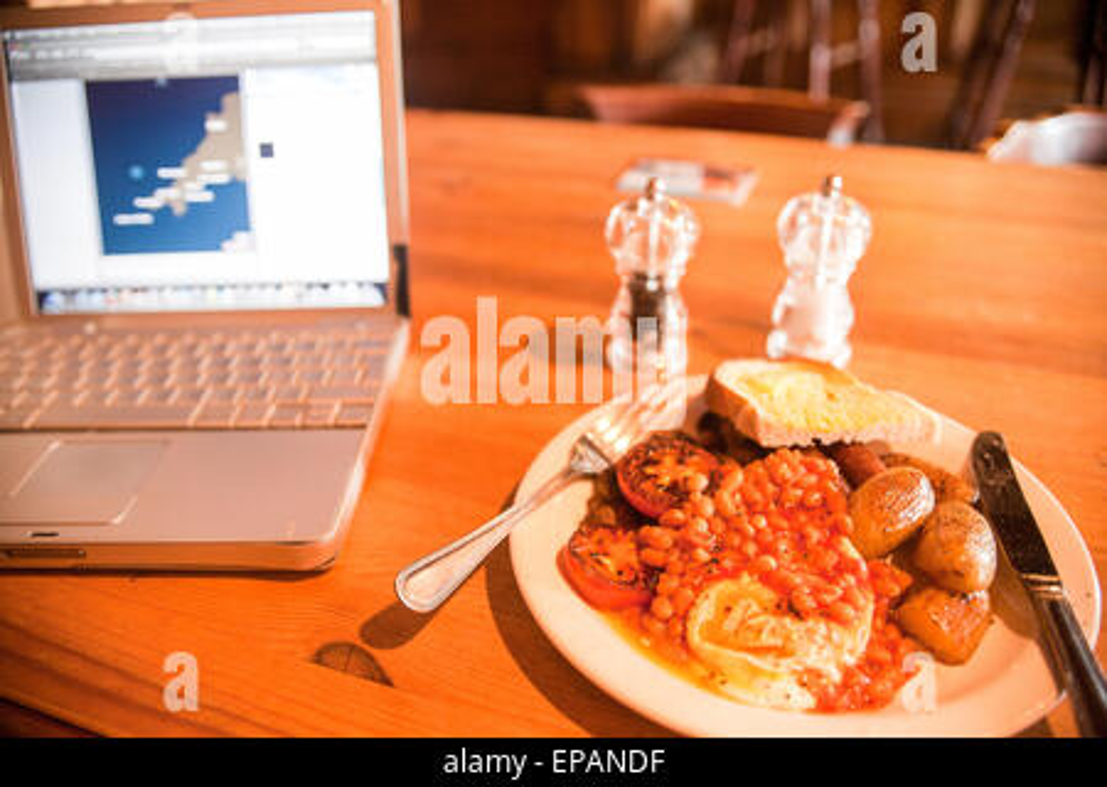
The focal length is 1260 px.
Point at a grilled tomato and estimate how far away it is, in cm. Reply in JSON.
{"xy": [665, 473], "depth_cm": 64.0}
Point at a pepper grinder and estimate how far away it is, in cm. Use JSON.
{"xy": [650, 281], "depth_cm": 82.1}
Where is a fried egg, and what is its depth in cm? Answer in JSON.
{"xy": [771, 643], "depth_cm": 55.9}
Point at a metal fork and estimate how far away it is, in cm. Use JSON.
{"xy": [581, 463], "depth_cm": 66.9}
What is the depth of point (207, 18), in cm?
76.4
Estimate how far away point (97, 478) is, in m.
0.66
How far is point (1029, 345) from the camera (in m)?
0.86
